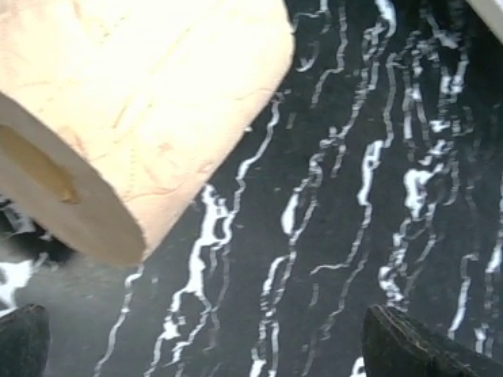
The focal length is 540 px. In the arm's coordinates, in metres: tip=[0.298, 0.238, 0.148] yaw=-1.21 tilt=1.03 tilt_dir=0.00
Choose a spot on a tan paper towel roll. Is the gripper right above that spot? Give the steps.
Tan paper towel roll: pixel (102, 72)
Spot straight below the gripper: (72, 301)
Error right in the image ≈ -0.023 m (measured in the arm's xy plane; from this camera angle, the point appears right of the landing spot)
Error up in the image ≈ 0.072 m
Image right, in the arm's axes = (cos(yaw), sin(yaw)) = (cos(-1.21), sin(-1.21)) = (0.353, -0.936)
Image up, in the arm's axes = (-sin(yaw), cos(yaw)) = (0.936, 0.353)
Move = error right · image right + error up · image up = -0.023 · (0.353, -0.936) + 0.072 · (0.936, 0.353) = (0.059, 0.047) m
New position = tip + move = (0.298, 0.238) + (0.059, 0.047) = (0.357, 0.285) m
Distance to move = √(0.059² + 0.047²) = 0.075 m
Lined up (within 0.02 m)? 0.075 ≥ 0.02, so no
